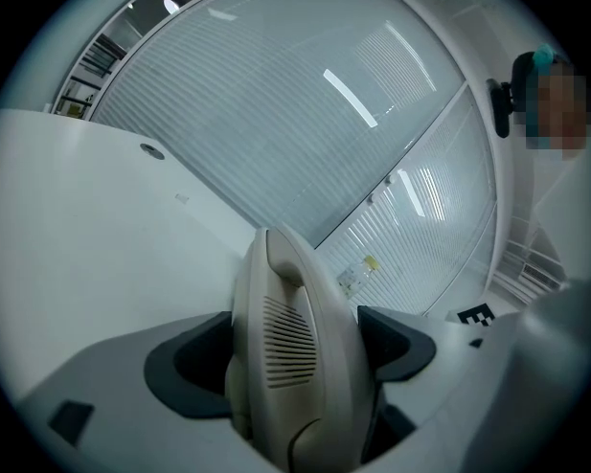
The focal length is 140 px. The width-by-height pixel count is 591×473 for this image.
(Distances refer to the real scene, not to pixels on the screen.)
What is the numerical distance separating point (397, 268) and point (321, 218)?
0.453m

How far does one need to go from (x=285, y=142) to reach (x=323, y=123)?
0.400ft

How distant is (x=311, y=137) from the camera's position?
0.353m

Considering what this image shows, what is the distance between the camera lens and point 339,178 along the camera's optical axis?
409 mm

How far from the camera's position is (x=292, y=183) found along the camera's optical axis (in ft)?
1.291

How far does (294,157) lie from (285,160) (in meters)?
0.025

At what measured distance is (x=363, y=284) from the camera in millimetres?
312

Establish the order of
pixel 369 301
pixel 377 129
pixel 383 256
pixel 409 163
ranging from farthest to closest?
1. pixel 369 301
2. pixel 383 256
3. pixel 409 163
4. pixel 377 129

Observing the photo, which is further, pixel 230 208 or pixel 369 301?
pixel 369 301

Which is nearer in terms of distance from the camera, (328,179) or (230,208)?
(230,208)

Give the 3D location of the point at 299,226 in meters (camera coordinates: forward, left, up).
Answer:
(0.443, -0.012, 0.031)

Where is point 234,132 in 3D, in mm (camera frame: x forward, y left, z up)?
(316, 162, 277)

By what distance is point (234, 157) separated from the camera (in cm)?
34.1

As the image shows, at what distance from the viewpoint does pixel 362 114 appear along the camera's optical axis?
0.343 meters

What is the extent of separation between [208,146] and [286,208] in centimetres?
28.4

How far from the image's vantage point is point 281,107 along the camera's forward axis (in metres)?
0.310

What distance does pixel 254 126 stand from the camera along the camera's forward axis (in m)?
0.320

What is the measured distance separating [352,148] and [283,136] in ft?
0.691

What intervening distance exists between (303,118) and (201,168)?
0.312 meters

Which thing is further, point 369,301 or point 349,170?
point 369,301

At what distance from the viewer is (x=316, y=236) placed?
0.462 metres

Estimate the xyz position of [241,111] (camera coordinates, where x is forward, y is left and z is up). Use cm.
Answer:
(29.7, 14.1, 33.3)

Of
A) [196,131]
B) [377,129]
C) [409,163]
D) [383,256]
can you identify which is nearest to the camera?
[196,131]
